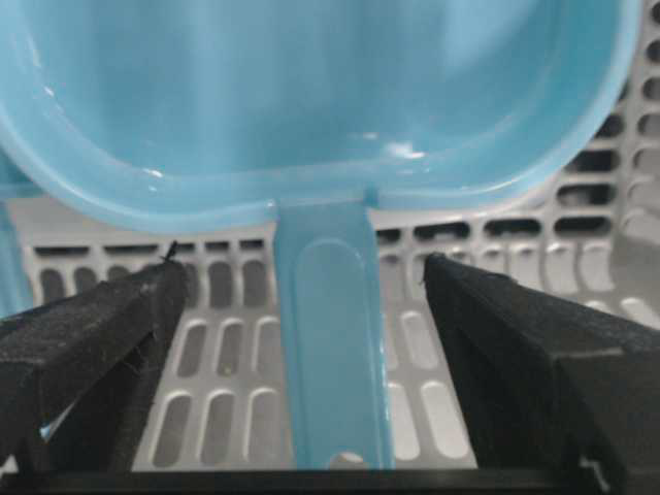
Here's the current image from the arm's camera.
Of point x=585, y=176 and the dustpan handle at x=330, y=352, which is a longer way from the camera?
Point x=585, y=176

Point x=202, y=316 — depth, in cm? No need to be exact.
26 cm

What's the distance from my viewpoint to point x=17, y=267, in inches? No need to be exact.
8 in

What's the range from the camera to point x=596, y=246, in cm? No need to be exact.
27 cm

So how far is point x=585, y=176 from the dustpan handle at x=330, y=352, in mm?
151 mm

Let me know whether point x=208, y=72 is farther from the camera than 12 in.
No

